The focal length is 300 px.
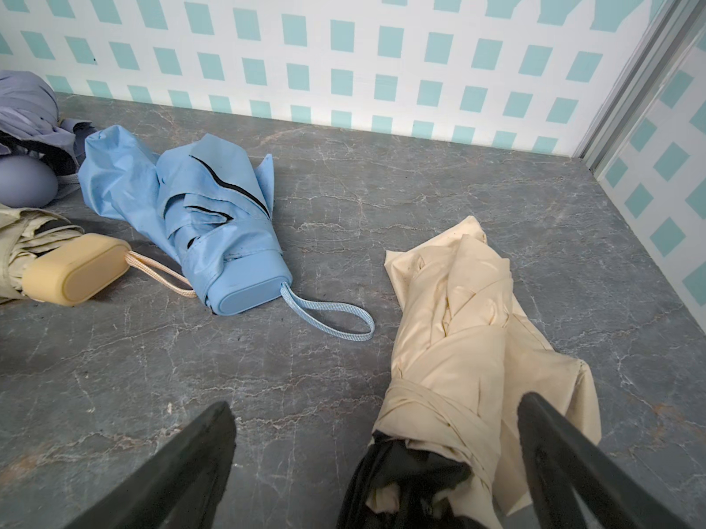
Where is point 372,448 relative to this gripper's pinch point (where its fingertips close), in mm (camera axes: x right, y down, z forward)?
(2, 27, 35)

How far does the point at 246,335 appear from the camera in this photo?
0.210 meters

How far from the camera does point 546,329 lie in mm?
217

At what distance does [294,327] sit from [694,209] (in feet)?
1.256

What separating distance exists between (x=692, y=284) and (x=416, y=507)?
1.094 ft

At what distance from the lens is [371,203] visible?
0.305 m

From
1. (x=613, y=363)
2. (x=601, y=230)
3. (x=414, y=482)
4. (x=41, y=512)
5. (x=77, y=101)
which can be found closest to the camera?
(x=414, y=482)

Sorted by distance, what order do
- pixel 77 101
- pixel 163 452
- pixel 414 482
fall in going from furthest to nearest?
pixel 77 101 → pixel 414 482 → pixel 163 452

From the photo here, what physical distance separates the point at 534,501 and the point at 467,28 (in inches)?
16.98

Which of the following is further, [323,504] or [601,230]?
[601,230]

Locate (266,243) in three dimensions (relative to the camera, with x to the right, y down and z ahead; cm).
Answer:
(-6.3, -1.5, 22.1)

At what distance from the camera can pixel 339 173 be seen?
339 millimetres

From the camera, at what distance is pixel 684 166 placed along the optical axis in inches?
10.86

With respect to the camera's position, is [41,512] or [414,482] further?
[41,512]

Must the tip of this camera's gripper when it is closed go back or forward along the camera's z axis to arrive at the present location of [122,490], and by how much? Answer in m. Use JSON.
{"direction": "back", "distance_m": 0.026}

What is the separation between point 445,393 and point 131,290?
230 millimetres

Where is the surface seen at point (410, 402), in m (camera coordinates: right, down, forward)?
(0.026, 0.058, 0.133)

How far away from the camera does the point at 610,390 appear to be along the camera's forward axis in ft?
0.623

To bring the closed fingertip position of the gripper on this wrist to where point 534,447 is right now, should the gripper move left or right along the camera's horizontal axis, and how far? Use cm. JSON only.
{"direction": "right", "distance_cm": 4.8}

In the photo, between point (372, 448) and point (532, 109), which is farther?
point (532, 109)

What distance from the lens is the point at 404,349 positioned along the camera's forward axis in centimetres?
15.6

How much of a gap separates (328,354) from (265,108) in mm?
389

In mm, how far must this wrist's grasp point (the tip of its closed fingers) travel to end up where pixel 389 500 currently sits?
42

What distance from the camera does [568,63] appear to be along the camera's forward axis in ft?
1.152

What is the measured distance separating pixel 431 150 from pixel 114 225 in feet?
1.145

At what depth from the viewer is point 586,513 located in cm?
7.8

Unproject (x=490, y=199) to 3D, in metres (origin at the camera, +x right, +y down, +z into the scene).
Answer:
(0.154, -0.068, 0.319)
